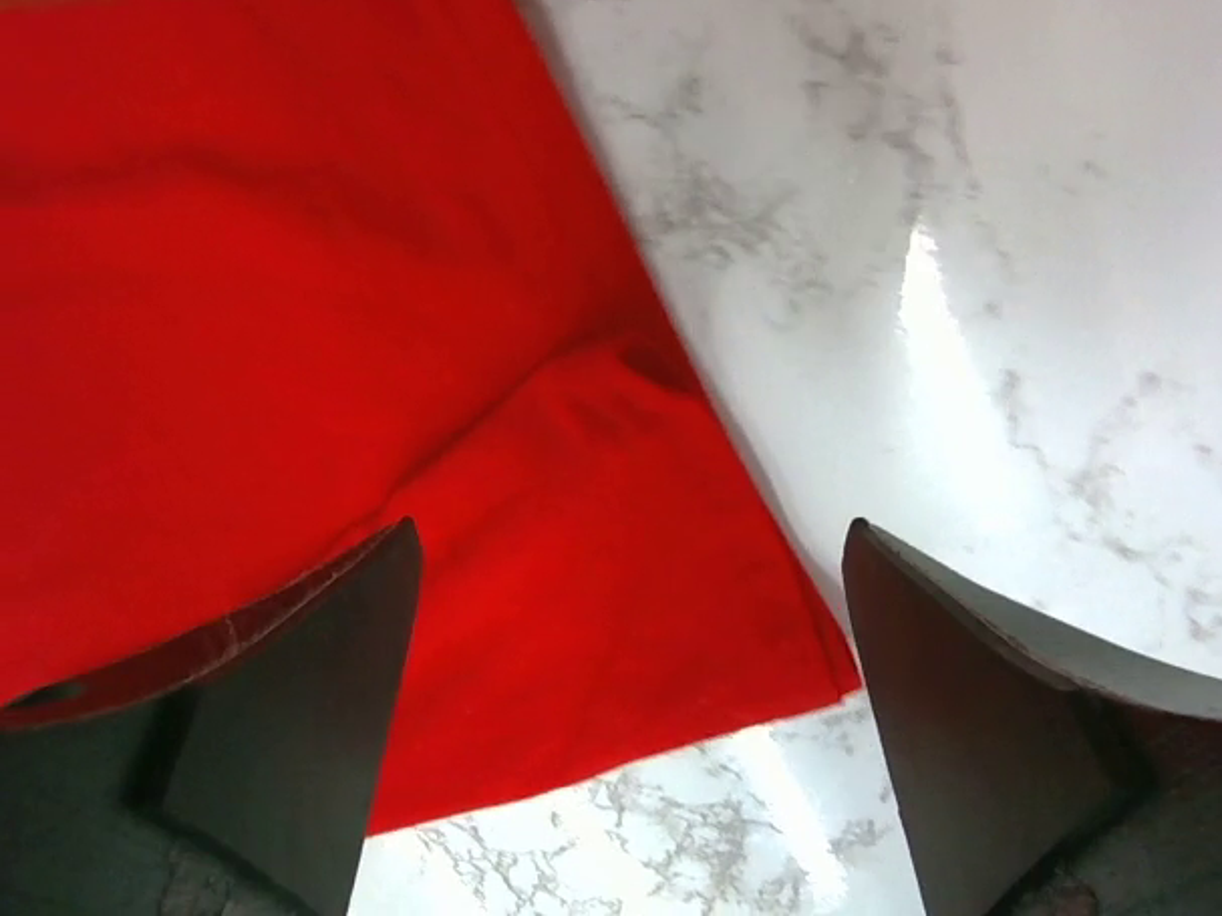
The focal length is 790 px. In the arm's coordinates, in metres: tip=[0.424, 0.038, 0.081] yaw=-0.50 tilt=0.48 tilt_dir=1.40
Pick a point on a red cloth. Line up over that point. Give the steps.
Red cloth: pixel (329, 292)
Where the gripper would land: (672, 417)
Offset right in the picture ≈ -0.090 m
Offset up in the picture ≈ 0.032 m
Picture right, in the arm's axes = (cos(yaw), sin(yaw)) = (cos(-0.50), sin(-0.50)) = (0.878, -0.479)
Picture up, in the arm's axes = (-sin(yaw), cos(yaw)) = (0.479, 0.878)
Move = offset right × picture right + offset up × picture up = -0.090 × (0.878, -0.479) + 0.032 × (0.479, 0.878) = (-0.064, 0.071) m
Target = tip + move = (0.424, 0.038) + (-0.064, 0.071) = (0.360, 0.109) m
Length of the move = √((-0.064)² + 0.071²) = 0.096 m
Lined up already (within 0.02 m)? 0.096 ≥ 0.02, so no
